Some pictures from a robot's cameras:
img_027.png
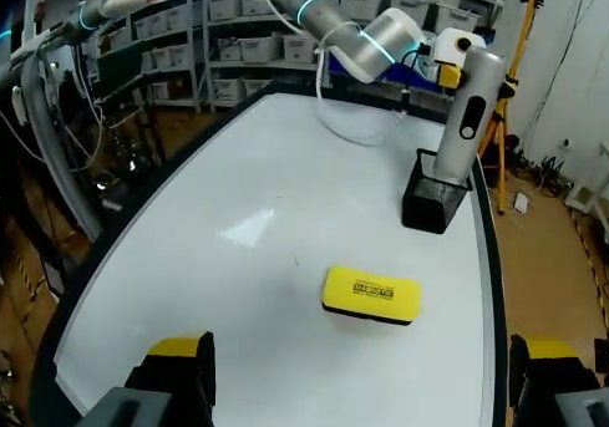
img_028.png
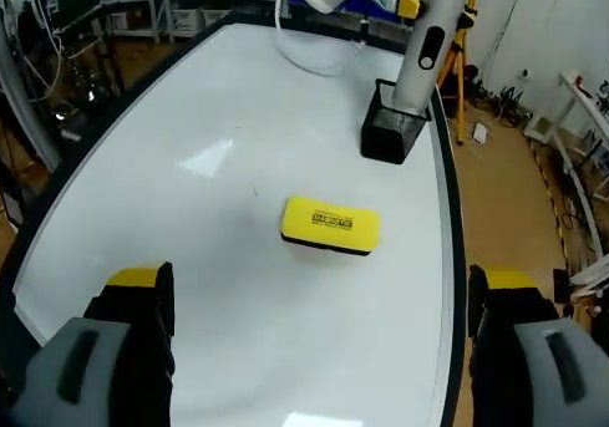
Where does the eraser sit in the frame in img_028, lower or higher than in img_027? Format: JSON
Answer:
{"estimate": "higher"}
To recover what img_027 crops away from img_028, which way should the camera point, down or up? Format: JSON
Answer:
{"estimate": "down"}
